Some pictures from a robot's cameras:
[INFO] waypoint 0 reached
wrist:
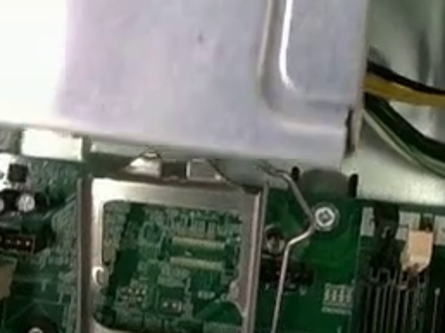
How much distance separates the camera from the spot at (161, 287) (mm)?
around 200 mm
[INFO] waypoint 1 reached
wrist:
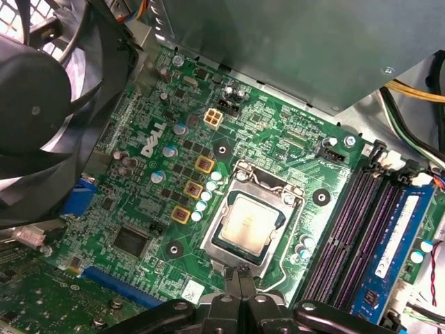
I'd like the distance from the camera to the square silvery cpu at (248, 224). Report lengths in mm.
around 181 mm
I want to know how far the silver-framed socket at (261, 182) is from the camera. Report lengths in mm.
around 185 mm
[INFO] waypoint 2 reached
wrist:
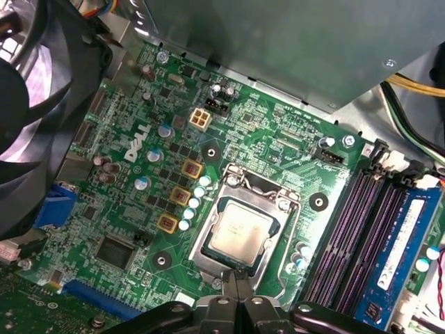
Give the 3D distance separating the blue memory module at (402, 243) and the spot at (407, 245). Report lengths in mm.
around 4 mm
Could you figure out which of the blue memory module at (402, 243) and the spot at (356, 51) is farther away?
the blue memory module at (402, 243)
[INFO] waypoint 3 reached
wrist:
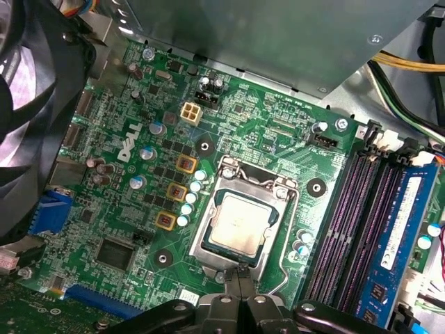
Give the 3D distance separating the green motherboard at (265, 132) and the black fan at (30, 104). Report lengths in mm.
around 125 mm
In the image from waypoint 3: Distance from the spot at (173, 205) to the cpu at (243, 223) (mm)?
around 45 mm
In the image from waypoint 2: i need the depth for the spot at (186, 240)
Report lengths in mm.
around 175 mm
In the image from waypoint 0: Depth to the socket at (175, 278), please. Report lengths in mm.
around 200 mm
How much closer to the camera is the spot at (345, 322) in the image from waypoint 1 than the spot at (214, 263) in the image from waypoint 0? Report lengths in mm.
107 mm
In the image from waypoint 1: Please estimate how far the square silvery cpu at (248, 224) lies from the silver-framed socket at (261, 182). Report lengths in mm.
around 29 mm
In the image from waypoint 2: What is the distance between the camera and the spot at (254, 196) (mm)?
around 172 mm
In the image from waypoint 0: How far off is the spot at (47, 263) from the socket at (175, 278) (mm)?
around 37 mm
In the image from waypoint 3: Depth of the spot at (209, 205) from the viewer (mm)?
around 170 mm
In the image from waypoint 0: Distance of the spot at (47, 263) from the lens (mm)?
around 201 mm
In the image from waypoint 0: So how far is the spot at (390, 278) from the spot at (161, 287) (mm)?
around 65 mm
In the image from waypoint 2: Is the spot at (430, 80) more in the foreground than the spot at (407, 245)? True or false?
false
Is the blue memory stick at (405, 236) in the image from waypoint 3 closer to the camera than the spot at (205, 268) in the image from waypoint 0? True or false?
true
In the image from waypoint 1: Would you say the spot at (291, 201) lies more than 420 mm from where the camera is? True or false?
false
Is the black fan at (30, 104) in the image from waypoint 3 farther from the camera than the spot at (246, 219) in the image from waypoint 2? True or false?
false
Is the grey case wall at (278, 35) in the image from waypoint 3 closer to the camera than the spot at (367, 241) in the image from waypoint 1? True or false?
true
